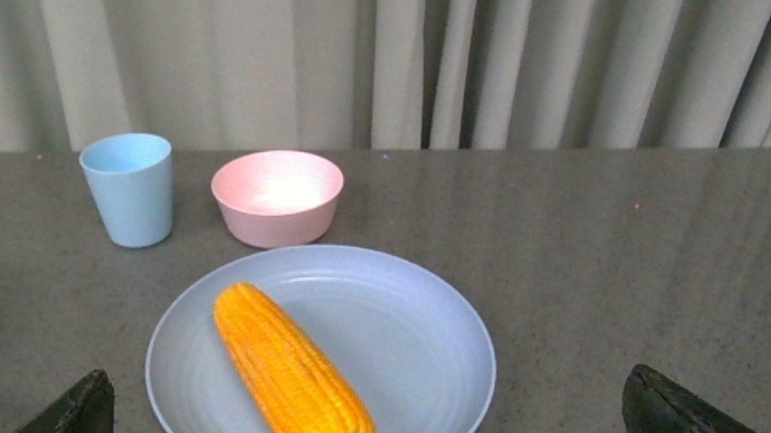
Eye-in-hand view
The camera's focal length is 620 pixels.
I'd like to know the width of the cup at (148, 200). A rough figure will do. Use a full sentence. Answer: A grasp on the cup at (148, 200) requires a jaw opening of about 7 cm.
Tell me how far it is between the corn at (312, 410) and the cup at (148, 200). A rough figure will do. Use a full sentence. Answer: The segment joining the corn at (312, 410) and the cup at (148, 200) has a length of 27 cm.
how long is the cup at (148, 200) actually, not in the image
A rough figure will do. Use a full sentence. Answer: The estimate for the length of the cup at (148, 200) is 11 cm.
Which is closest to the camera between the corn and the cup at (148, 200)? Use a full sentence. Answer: Looking at the corn and the cup at (148, 200), the camera sits closer to the corn.
